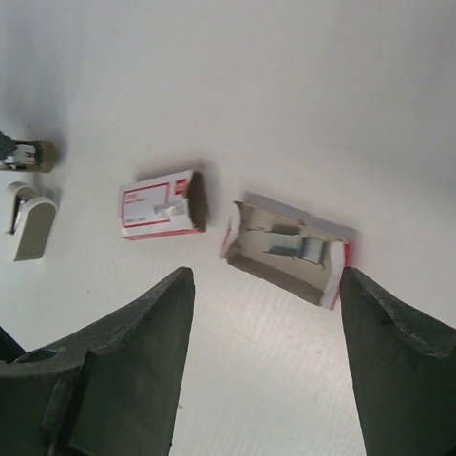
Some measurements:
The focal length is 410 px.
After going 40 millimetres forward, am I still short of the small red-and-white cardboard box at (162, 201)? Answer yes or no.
yes
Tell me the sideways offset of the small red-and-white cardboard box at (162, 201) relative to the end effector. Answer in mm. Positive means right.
-68
